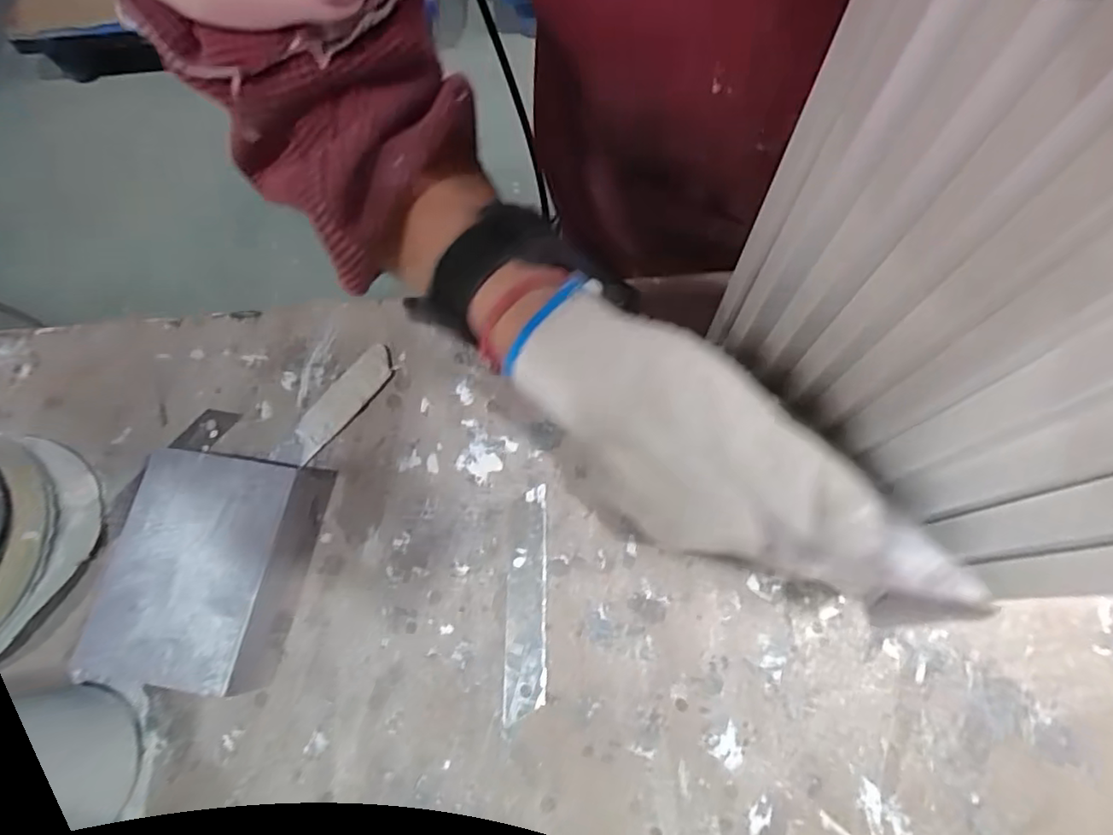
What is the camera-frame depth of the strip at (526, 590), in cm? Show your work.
Edge pixels: (525, 492), (523, 717)
Actual size across the line of sight ≈ 10.3 cm
Size in pixels = √((525 - 523)² + (717 - 492)²) = 225 px
Focal length ≈ 610 px
Distance from the camera = focal length · actual size / size in pixels = 610 · 10.3 / 225 = 27.9 cm
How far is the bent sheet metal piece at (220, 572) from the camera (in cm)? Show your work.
Edge pixels: (236, 455), (165, 689)
Actual size across the line of sight ≈ 11.1 cm
Size in pixels = √((236 - 165)² + (689 - 455)²) = 245 px
Distance from the camera = focal length · actual size / size in pixels = 610 · 11.1 / 245 = 27.6 cm
